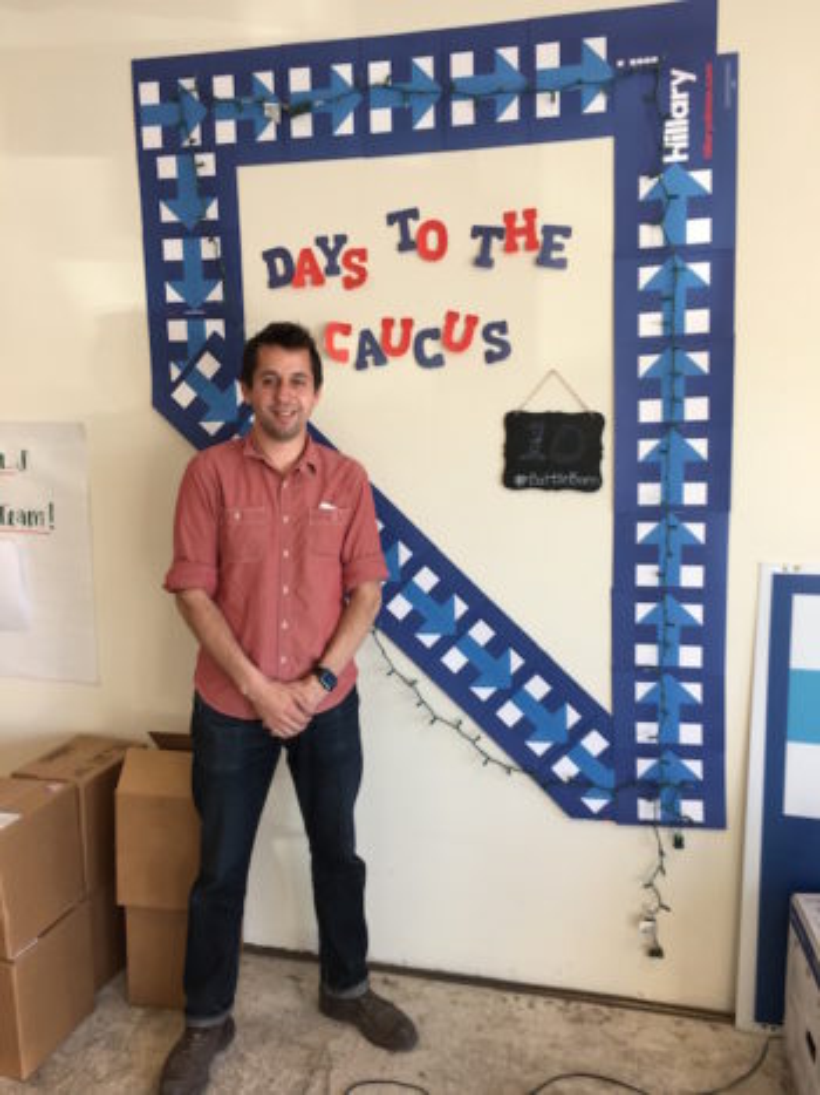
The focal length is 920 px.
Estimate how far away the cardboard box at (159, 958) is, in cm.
205.1
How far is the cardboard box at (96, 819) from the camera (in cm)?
209.4
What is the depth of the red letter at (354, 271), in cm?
195.2
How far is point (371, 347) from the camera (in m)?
1.97
